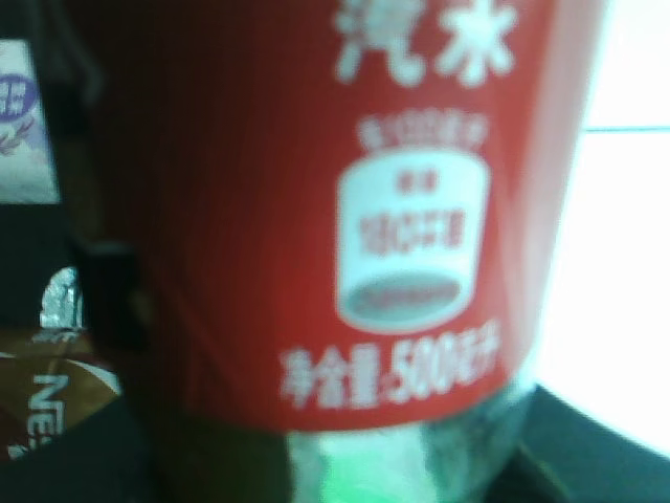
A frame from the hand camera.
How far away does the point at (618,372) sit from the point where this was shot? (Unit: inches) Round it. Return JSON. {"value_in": 22}
